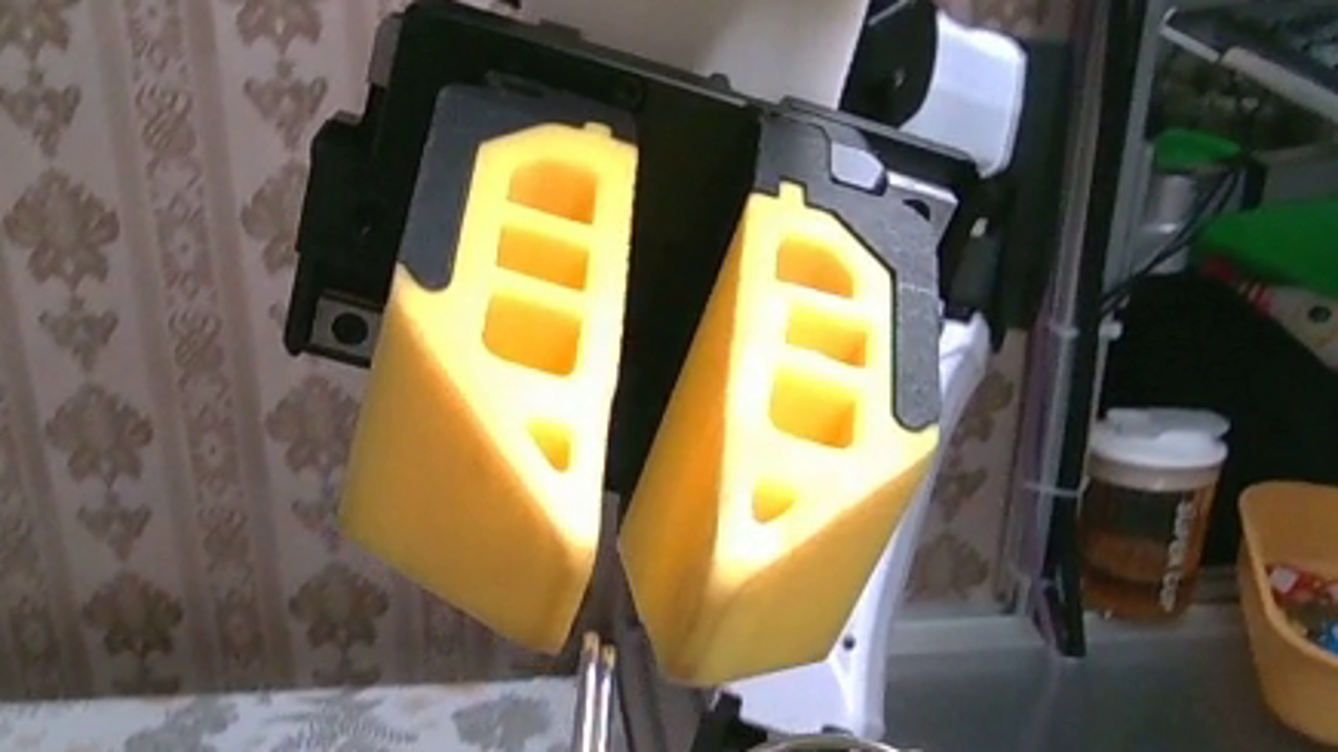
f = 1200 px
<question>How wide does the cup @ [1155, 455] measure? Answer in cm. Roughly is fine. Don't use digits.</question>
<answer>eight centimetres</answer>
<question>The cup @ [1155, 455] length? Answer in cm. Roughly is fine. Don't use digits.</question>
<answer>fifteen centimetres</answer>
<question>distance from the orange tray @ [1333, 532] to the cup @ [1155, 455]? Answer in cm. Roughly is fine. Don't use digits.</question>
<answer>nineteen centimetres</answer>
